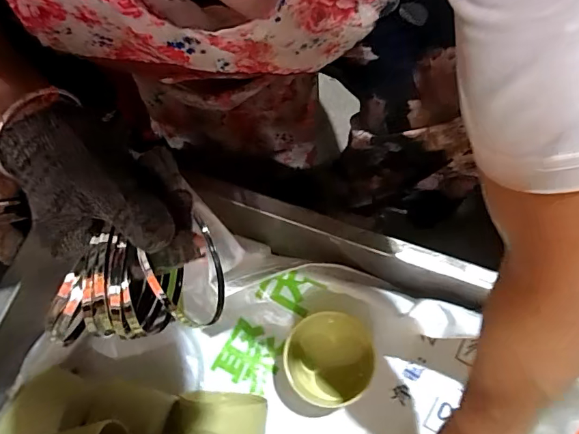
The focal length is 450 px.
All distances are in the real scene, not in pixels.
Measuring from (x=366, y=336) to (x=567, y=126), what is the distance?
0.460 metres

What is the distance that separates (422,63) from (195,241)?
0.775 feet

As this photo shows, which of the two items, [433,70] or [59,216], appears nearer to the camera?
[59,216]

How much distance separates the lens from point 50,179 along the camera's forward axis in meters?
0.240

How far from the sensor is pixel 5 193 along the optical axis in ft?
1.184

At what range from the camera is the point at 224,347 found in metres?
0.615

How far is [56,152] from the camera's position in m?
0.243

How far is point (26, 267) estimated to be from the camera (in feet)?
1.617

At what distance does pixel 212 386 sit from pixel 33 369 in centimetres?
21.5

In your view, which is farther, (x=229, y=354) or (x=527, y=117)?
(x=229, y=354)

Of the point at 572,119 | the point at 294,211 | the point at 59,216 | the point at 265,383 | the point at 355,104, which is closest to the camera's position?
the point at 572,119

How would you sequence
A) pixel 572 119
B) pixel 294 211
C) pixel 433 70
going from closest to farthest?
pixel 572 119 < pixel 433 70 < pixel 294 211

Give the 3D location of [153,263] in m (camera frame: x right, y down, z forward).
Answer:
(-0.075, 0.025, 0.249)

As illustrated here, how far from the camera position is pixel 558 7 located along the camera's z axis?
0.524ft

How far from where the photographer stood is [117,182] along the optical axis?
0.793 ft

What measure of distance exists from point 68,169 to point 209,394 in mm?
429

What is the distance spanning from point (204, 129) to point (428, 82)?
1.065 ft

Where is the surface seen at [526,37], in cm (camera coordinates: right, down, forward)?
(9.1, -6.9, 17.4)

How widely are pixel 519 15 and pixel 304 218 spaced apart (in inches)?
13.33

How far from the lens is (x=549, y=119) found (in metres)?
0.190

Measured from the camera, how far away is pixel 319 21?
0.875ft

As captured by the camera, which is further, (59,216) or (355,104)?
(355,104)

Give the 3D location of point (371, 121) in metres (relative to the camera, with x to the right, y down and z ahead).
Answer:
(0.084, -0.099, 0.468)
